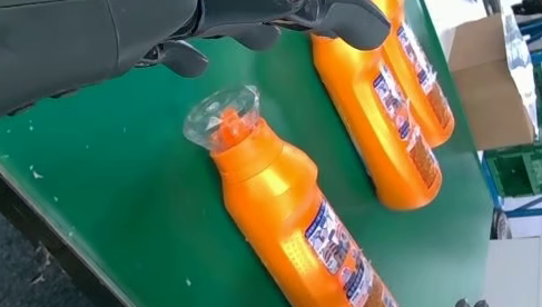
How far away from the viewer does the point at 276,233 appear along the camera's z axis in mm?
351

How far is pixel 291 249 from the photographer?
0.36 meters

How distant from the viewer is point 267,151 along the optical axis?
34.3 centimetres

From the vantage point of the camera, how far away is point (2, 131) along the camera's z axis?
0.827 ft
